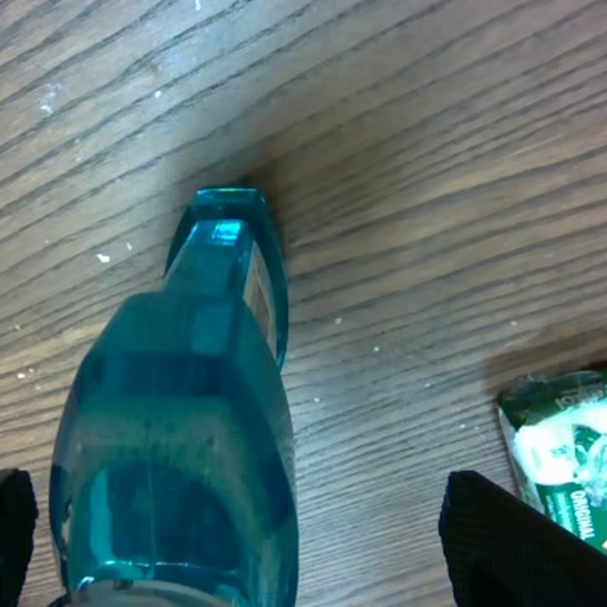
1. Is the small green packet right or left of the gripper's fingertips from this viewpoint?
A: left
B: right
B: right
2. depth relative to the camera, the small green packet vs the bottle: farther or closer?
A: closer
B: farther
B: farther
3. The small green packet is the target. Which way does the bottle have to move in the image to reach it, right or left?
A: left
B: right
B: right
